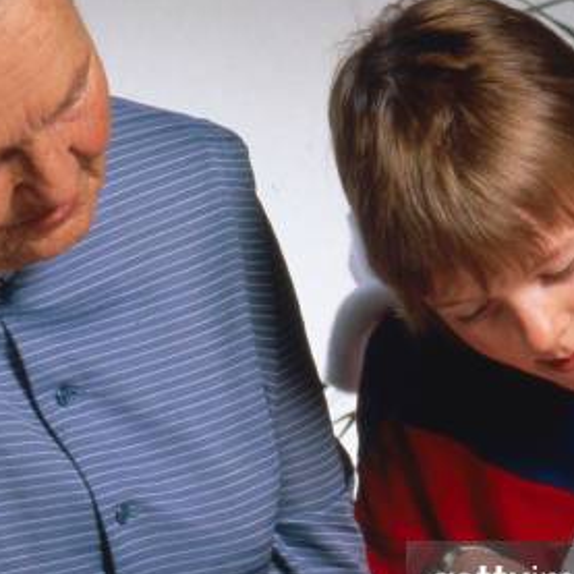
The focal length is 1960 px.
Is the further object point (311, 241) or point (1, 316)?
point (311, 241)

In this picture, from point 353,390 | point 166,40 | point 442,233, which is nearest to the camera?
point 442,233

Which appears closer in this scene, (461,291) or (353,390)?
(461,291)

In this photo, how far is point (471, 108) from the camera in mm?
1600

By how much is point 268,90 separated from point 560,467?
1658 millimetres

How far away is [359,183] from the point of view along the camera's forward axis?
1.65 metres

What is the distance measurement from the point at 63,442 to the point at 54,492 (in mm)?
41

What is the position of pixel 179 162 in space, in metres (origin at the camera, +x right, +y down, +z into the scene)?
(-0.10, -0.11, 1.74)

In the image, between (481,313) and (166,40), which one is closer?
(481,313)

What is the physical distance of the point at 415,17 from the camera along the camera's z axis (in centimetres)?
171

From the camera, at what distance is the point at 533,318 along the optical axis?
60.6 inches

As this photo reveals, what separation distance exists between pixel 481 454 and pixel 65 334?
40 centimetres

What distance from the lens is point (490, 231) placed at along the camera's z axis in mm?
1543

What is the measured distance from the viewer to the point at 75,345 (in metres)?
1.62

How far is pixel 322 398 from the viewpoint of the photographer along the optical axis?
5.80 ft

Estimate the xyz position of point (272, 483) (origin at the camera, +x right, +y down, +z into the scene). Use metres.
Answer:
(-0.01, 0.17, 1.68)

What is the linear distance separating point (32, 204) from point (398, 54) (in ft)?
1.19

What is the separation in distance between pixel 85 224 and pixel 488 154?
0.32 metres

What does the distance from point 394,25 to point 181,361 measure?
1.14 feet

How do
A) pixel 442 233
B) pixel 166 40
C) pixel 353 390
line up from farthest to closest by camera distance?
1. pixel 166 40
2. pixel 353 390
3. pixel 442 233

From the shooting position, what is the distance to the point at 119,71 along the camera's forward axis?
3.22 m

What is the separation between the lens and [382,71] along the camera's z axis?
5.47 feet

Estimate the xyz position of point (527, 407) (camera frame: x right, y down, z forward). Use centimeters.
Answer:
(21, 11, 175)
